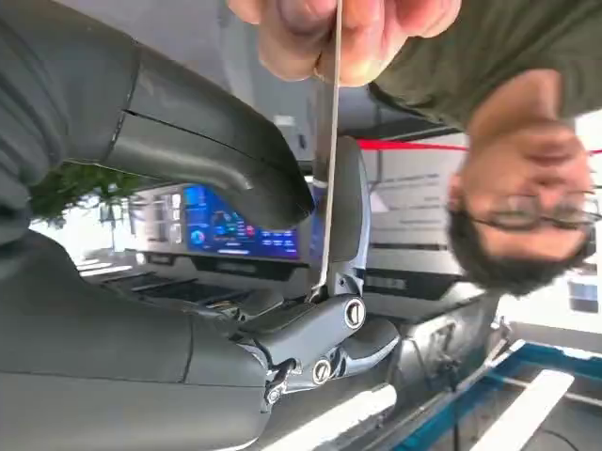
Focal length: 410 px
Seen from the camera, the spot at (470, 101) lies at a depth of 57.3 centimeters.
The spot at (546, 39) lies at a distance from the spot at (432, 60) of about 16.7 centimeters.
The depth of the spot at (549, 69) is 56.0 centimeters.
